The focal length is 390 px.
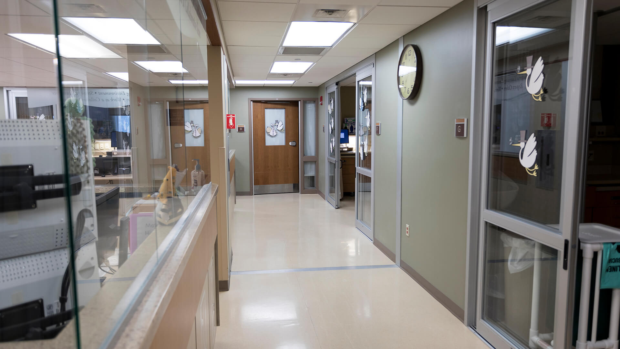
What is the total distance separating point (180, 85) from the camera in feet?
6.33

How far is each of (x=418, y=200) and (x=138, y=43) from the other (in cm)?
300

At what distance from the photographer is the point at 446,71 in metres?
3.22

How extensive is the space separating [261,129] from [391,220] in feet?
17.1

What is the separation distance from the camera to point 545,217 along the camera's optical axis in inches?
87.9

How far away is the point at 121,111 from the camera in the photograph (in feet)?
7.87

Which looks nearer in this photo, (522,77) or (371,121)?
(522,77)

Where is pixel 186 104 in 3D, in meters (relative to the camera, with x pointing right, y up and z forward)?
(-0.69, 0.39, 2.19)

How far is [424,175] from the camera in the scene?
11.9ft

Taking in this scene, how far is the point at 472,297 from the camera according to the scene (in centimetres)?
290

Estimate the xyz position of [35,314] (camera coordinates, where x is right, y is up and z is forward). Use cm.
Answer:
(-38, -19, 54)

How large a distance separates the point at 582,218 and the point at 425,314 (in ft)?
4.62

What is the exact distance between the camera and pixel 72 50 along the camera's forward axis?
0.85 m

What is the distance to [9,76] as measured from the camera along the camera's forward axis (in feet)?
3.09

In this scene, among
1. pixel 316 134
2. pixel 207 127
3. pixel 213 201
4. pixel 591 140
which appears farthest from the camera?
pixel 316 134

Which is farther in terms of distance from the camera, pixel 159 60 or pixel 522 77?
pixel 522 77

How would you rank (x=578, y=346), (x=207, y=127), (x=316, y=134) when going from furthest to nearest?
(x=316, y=134) → (x=207, y=127) → (x=578, y=346)

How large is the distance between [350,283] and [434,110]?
1807 millimetres

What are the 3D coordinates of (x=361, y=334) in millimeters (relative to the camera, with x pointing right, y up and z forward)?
(376, -1171, 2855)

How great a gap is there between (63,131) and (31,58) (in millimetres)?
604

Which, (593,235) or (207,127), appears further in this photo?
(207,127)

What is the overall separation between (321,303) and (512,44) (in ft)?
7.99

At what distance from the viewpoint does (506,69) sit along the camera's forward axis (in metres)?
2.54
